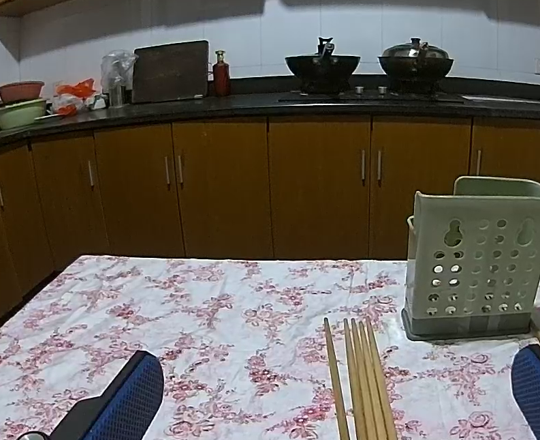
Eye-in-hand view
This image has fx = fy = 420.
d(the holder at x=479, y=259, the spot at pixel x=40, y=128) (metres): 1.91
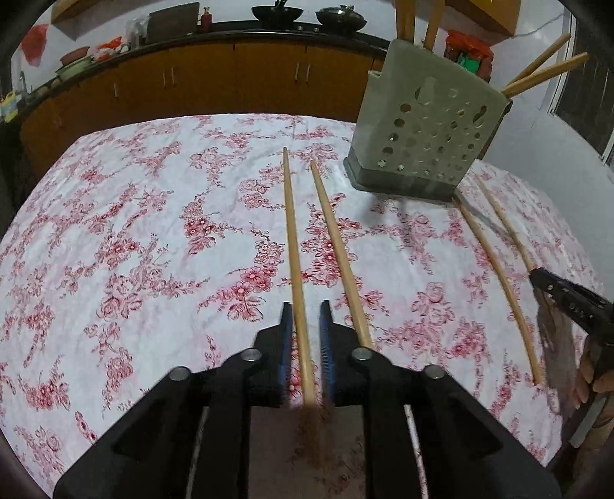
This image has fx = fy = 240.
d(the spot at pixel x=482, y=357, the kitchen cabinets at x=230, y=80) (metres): 1.46
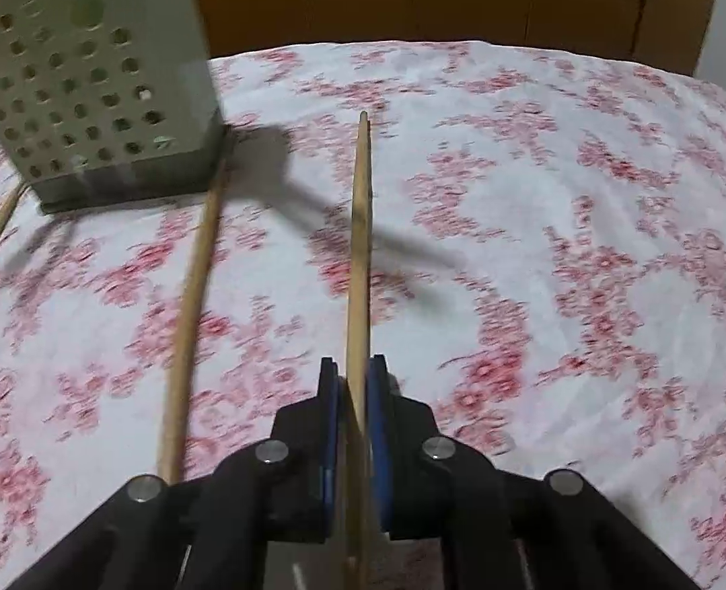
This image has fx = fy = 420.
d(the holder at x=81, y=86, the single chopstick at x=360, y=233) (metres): 0.14
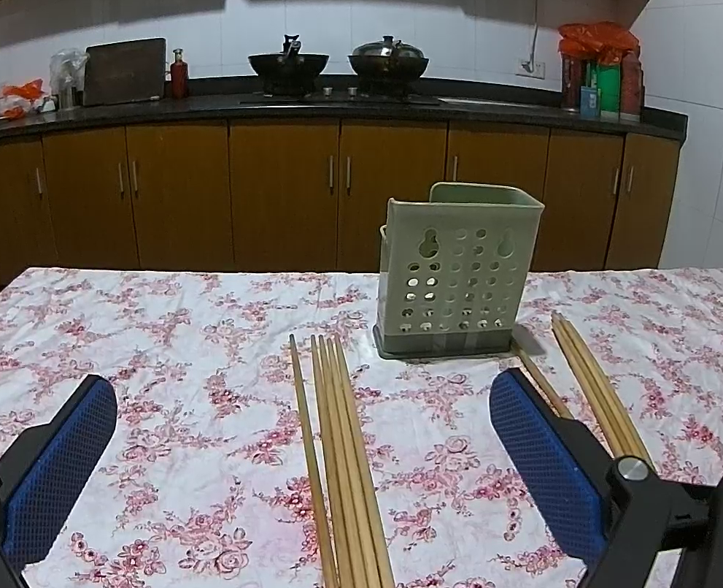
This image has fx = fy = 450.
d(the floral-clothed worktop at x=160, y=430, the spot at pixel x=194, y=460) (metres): 0.04
